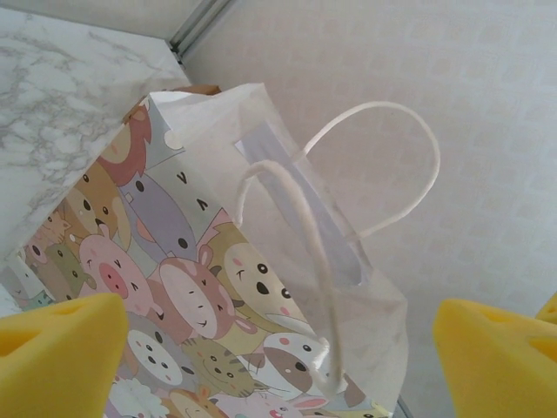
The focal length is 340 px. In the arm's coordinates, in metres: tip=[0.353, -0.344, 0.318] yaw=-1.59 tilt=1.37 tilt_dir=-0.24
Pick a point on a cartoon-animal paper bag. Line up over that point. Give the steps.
Cartoon-animal paper bag: at (174, 287)
Where the gripper would land: below the image
Offset right in the image ≈ 0.018 m
Offset up in the image ≈ 0.054 m
Image right, in the arm's axes = (cos(yaw), sin(yaw)) = (cos(-1.59), sin(-1.59)) = (-0.019, -1.000)
Image up, in the arm's axes = (-sin(yaw), cos(yaw)) = (1.000, -0.019)
Move = offset right * image right + offset up * image up = 0.018 * (-0.019, -1.000) + 0.054 * (1.000, -0.019) = (0.054, -0.019) m
New position = tip + move = (0.353, -0.344) + (0.054, -0.019) = (0.407, -0.363) m
Length of the move = sqrt(0.054^2 + (-0.019)^2) = 0.057 m
Lined up before moving (within 0.02 m)? 0.057 >= 0.02, so no
